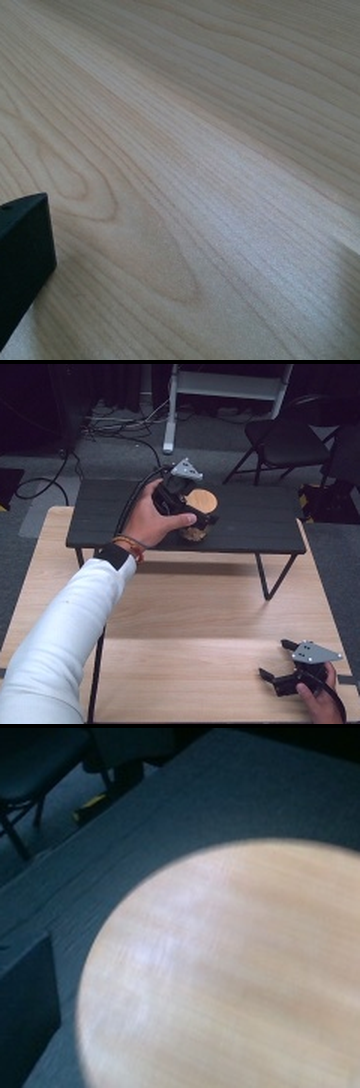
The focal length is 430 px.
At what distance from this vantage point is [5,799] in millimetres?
1086

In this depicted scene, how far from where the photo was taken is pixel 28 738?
4.227 ft

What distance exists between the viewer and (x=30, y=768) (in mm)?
1167

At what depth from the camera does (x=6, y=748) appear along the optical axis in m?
1.248
